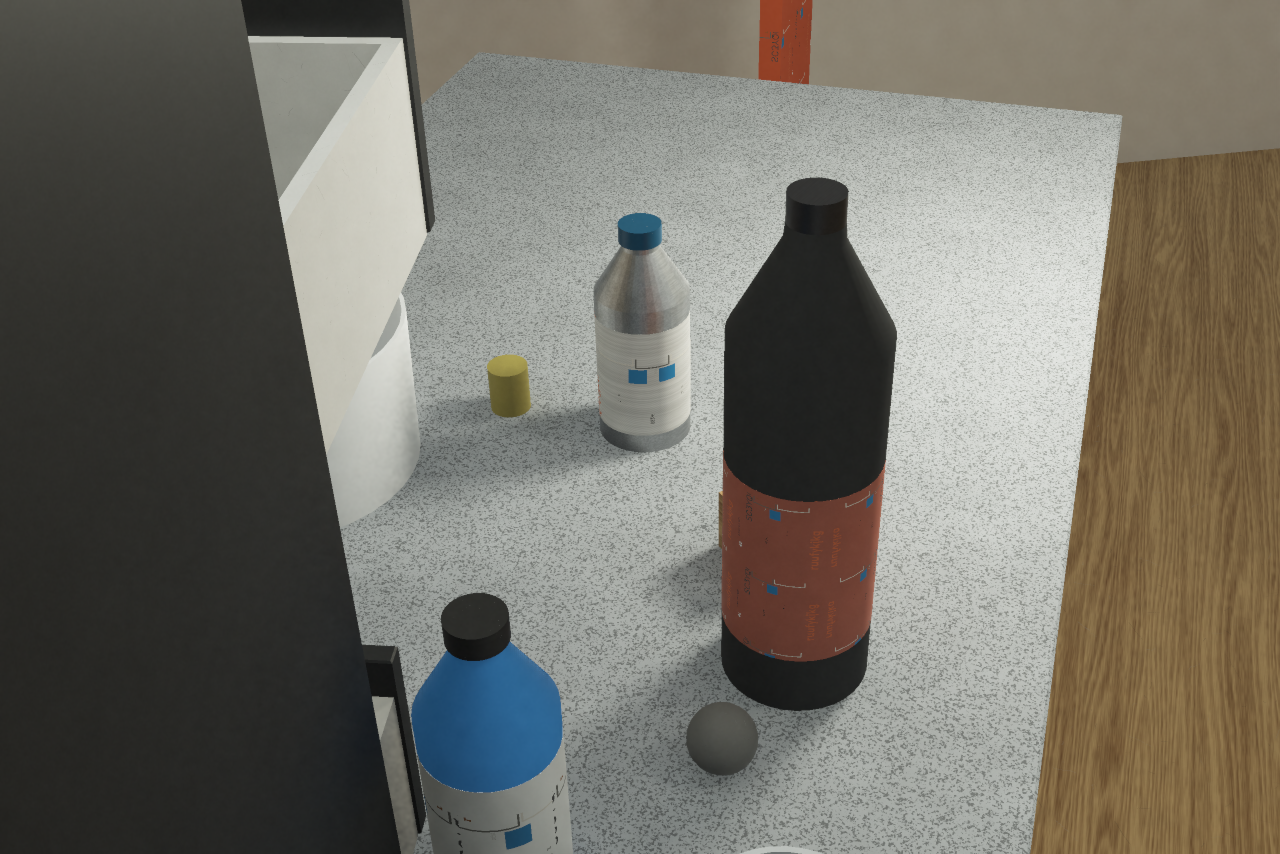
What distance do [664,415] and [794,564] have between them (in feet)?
0.916

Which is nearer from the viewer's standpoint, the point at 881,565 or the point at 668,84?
the point at 881,565

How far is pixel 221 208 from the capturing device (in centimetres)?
43.9

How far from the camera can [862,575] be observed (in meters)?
0.800

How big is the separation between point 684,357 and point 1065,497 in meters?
0.280

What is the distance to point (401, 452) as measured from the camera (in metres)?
1.013

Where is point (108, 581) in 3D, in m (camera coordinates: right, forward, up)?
(-0.137, 0.373, -0.040)

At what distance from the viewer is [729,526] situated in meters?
0.798

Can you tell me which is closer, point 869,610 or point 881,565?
point 869,610

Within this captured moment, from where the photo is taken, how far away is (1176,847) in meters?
1.791

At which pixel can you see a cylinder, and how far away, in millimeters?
(509,385), 1075 millimeters

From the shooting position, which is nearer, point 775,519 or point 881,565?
point 775,519

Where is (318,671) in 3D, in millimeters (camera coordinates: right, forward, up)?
(-122, 550, -93)

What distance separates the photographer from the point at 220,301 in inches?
17.35

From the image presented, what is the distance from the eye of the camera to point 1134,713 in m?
1.973

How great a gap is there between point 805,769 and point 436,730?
248 mm

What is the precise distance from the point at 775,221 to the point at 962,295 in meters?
0.204

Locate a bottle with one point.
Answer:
(643, 342)

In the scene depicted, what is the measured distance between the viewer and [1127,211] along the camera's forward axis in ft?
10.374
